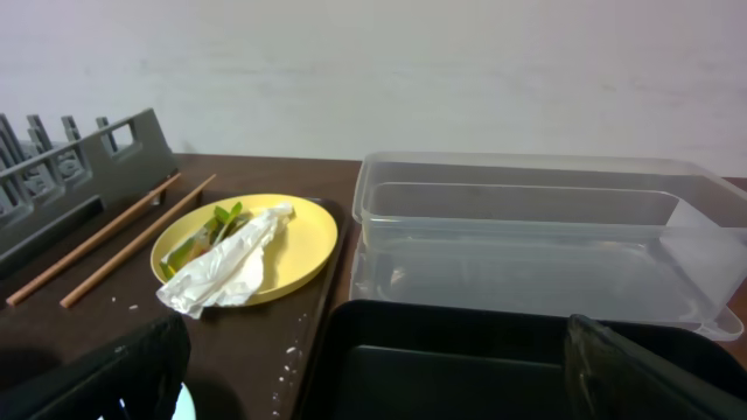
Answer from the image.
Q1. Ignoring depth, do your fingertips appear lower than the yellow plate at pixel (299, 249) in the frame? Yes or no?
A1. Yes

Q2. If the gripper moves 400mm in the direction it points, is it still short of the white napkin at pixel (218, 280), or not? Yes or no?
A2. No

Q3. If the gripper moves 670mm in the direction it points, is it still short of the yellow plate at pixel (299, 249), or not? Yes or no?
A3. No

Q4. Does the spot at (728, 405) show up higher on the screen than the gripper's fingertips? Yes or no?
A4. No

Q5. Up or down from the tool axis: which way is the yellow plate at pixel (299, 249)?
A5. Down

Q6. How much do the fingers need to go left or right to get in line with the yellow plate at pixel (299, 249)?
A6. 0.076m left

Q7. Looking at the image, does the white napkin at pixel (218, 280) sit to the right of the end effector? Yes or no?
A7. No

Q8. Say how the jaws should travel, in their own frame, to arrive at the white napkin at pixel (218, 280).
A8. 0.130m left, 0.118m down and 0.193m forward

